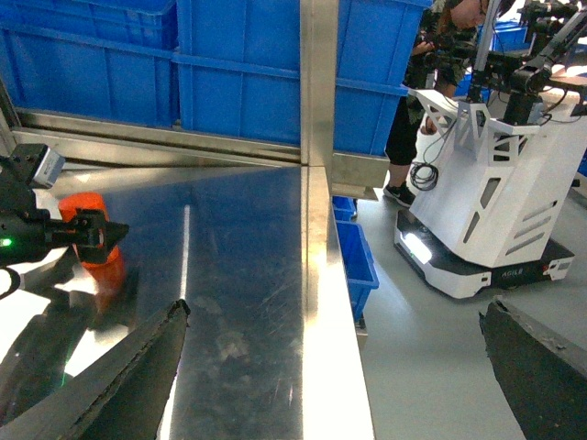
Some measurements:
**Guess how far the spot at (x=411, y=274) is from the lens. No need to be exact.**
~174 cm.

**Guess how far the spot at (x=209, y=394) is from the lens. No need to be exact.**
~31 cm.

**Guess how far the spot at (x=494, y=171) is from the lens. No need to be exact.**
~142 cm.

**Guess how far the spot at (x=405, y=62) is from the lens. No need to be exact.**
~73 cm.

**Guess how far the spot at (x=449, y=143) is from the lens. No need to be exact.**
~159 cm.

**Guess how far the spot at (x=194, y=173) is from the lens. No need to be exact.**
~73 cm.

